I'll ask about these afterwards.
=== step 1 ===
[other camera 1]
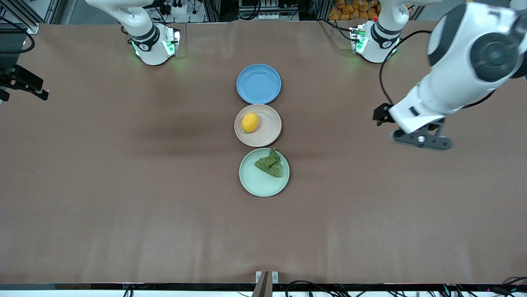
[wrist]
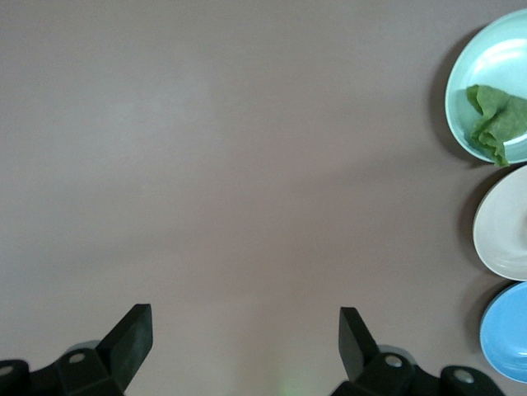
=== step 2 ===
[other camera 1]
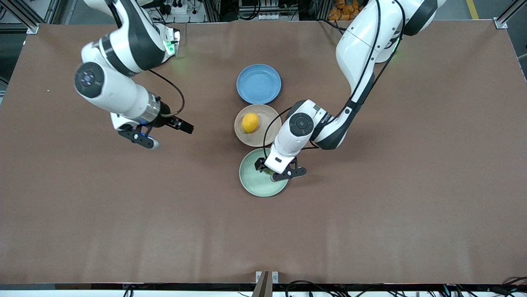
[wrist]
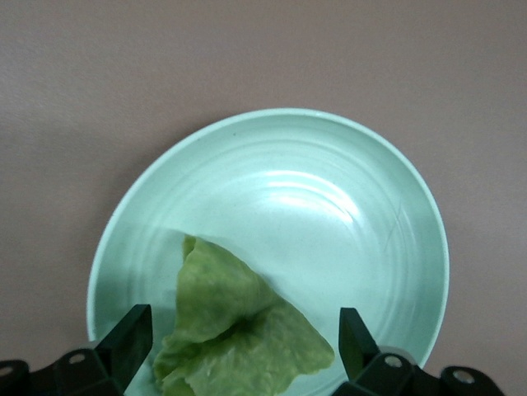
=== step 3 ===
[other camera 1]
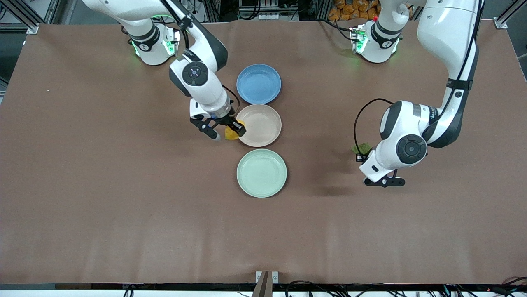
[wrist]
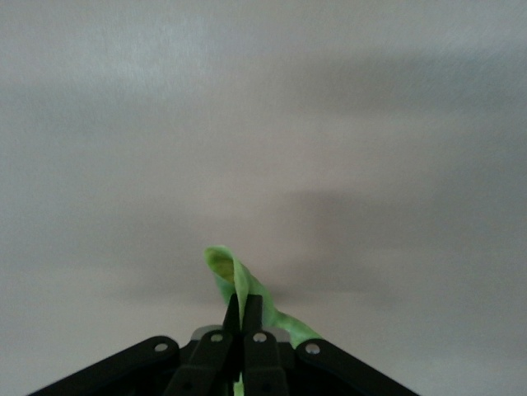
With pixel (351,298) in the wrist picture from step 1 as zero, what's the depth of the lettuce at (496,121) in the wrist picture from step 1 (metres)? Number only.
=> -0.111
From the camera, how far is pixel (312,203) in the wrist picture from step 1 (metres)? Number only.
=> 0.516
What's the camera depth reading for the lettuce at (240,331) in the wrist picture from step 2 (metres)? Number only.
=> 0.158
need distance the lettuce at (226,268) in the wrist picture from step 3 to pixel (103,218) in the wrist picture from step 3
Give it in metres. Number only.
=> 0.142
